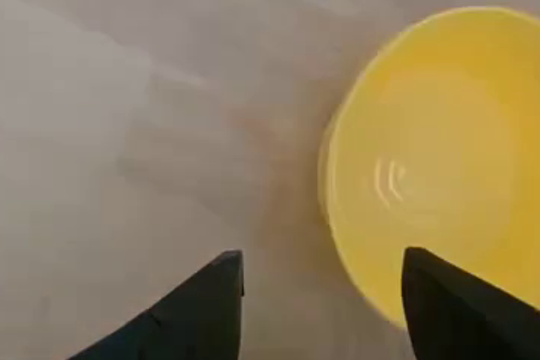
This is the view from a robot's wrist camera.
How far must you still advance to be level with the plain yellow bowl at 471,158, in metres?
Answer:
Approx. 0.133 m.
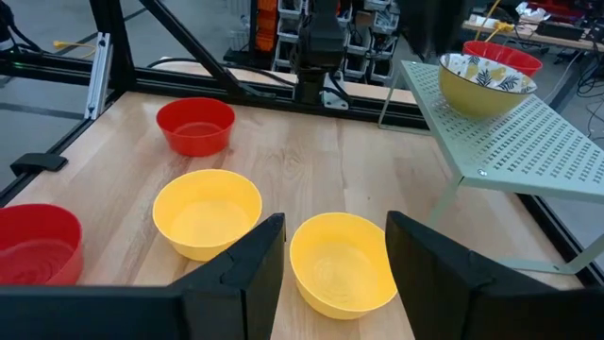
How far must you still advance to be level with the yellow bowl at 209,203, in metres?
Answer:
Approx. 0.264 m.
